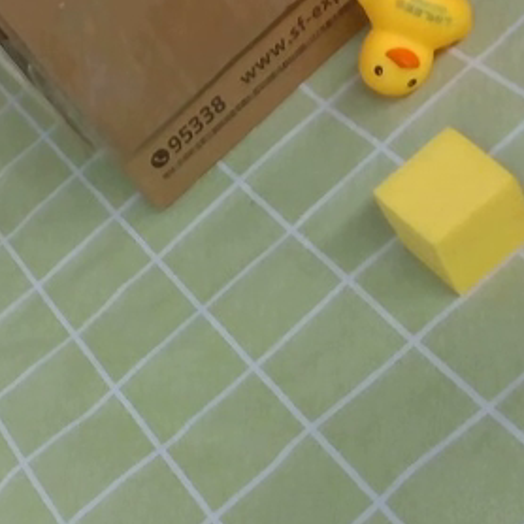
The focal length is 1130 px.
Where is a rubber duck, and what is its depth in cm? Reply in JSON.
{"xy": [417, 12], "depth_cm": 44.9}
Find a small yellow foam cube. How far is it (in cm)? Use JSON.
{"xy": [455, 208], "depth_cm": 39.1}
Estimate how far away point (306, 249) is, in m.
0.464
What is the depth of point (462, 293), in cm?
41.6
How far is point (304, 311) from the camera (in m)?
0.449
